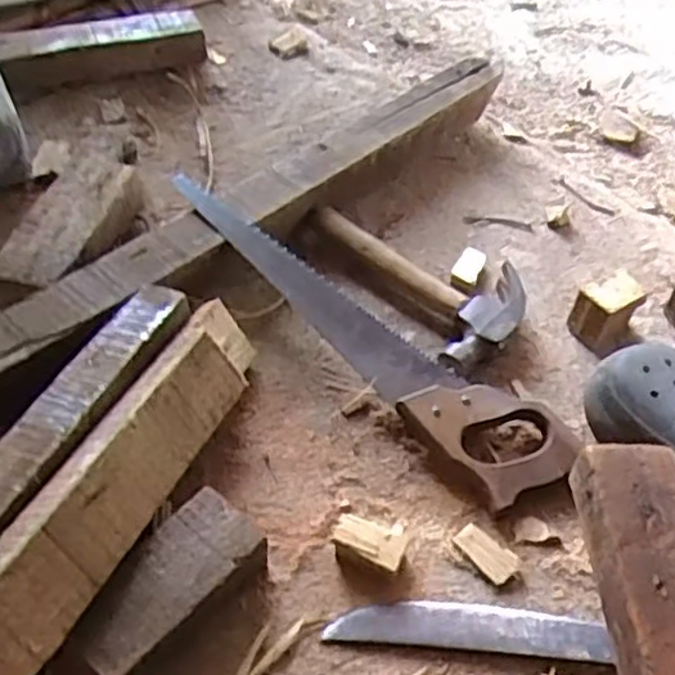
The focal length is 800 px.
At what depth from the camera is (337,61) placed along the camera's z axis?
1.009m

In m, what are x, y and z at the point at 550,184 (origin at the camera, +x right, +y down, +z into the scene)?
(0.238, -0.170, 0.882)

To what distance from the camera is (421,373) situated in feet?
2.085

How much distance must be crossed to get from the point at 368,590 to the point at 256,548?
0.276 ft

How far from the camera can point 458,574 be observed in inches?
21.90

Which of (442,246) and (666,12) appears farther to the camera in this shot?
(666,12)

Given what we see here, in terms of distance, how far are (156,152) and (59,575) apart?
50.4 centimetres

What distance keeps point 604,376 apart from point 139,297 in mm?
371

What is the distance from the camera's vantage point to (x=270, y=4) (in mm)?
1088

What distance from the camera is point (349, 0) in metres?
1.171

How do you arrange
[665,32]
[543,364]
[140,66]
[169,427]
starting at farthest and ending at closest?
1. [665,32]
2. [140,66]
3. [543,364]
4. [169,427]

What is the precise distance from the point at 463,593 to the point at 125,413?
10.26 inches

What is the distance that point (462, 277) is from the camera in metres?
0.748

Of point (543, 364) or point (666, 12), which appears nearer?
point (543, 364)

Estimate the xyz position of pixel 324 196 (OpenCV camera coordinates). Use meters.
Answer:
(-0.012, -0.134, 0.761)

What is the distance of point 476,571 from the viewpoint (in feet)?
1.827

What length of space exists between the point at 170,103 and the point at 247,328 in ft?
1.066

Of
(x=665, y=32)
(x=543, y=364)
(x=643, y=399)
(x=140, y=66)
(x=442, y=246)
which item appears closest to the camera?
(x=643, y=399)

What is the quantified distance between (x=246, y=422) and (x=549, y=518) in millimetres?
244

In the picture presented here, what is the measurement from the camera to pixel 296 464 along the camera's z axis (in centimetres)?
61.0

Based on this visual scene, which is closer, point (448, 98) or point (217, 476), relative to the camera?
point (217, 476)

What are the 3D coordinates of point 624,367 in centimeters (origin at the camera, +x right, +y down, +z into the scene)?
(22.9, 2.4, 62.8)

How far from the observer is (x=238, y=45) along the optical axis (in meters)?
0.974
